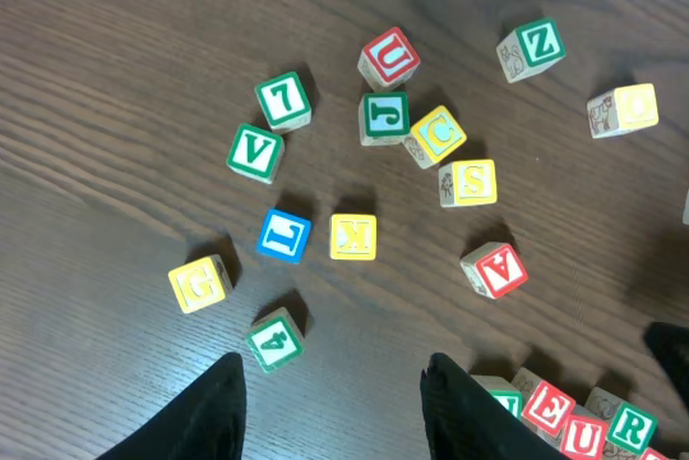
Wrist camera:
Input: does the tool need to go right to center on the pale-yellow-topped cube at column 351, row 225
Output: yes
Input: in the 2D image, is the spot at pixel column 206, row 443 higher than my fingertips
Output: no
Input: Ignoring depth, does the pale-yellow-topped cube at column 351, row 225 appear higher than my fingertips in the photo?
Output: yes
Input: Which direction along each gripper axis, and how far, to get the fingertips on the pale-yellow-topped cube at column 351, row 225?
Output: 1.4 centimetres right, 4.7 centimetres down, 18.0 centimetres forward
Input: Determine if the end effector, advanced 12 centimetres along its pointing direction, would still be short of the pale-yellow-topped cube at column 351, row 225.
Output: yes
